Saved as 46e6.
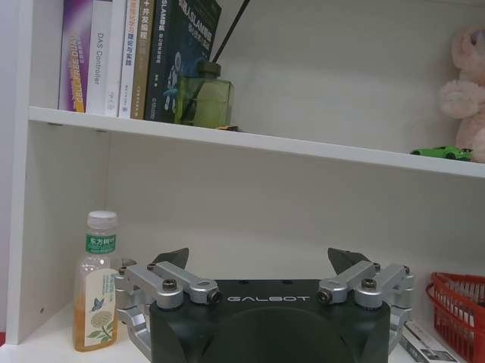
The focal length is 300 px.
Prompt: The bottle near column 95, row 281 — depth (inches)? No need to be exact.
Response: 17

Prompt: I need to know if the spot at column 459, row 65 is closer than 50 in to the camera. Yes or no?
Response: yes

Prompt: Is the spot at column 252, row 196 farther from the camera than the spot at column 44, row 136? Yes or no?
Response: yes

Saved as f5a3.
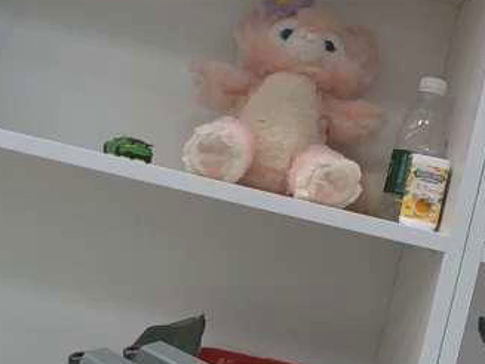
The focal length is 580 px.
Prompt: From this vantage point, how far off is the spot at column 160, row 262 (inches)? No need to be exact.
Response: 33

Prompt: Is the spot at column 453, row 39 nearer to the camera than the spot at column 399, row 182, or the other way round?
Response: spot at column 399, row 182

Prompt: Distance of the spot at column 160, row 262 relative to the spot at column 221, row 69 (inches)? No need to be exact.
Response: 11

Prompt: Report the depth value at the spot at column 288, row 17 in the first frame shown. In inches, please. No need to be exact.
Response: 24

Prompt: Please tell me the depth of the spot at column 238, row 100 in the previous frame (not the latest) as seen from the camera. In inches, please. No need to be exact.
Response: 25

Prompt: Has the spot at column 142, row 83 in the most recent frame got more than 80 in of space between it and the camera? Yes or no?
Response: no

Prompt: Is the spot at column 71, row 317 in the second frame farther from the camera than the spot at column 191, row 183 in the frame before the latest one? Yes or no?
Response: yes

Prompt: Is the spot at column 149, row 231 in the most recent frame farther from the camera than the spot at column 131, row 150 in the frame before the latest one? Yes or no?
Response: yes

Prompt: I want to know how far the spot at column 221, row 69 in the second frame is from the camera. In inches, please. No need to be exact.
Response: 29

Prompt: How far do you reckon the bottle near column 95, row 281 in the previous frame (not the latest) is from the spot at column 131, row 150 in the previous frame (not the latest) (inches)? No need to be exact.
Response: 12

